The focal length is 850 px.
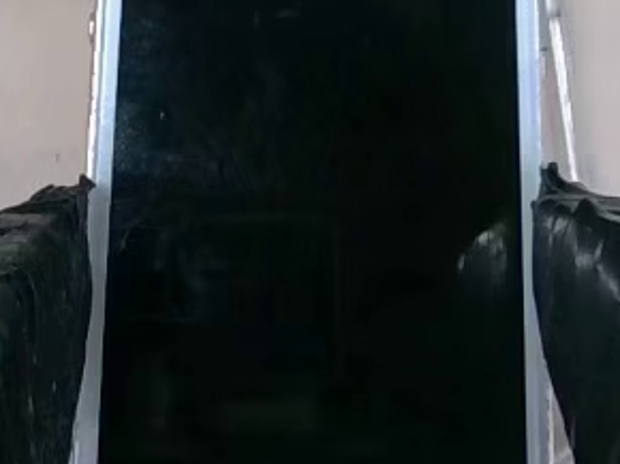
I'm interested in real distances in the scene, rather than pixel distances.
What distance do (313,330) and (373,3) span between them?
0.135ft

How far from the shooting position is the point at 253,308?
0.326 feet

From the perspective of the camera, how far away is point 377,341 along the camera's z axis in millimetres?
100

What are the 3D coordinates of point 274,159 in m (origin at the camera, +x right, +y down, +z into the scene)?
(-0.004, -0.009, 0.101)

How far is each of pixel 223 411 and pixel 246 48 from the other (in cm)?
4.4

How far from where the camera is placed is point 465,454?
0.328ft

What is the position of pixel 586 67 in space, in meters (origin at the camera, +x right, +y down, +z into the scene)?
(0.038, -0.023, 0.119)

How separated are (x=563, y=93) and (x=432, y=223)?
0.031m

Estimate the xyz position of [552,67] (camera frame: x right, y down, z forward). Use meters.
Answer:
(0.033, -0.023, 0.118)

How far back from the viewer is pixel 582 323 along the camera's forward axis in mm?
89

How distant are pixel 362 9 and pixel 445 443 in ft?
0.173

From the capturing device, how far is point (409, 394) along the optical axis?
0.328 feet

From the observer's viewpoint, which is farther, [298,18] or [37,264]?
[298,18]

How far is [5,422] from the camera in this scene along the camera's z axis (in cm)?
6.3

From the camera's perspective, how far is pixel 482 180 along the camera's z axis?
0.104m

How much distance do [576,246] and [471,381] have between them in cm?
2.1

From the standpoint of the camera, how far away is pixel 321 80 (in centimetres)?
10.3

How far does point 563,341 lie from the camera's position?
3.72 inches

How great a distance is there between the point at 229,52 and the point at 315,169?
0.018m

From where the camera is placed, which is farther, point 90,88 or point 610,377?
point 90,88
